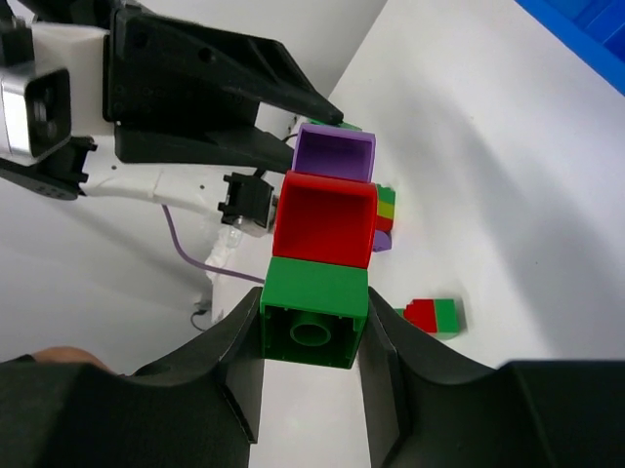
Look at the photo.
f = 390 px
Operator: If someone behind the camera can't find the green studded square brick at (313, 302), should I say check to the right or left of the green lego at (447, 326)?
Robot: left
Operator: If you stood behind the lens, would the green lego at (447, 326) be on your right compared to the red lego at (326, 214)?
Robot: yes
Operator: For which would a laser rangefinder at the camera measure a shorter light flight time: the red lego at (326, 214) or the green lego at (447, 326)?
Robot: the red lego
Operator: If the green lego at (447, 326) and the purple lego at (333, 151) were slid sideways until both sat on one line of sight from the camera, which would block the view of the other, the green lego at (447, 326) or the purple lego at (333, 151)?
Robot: the purple lego
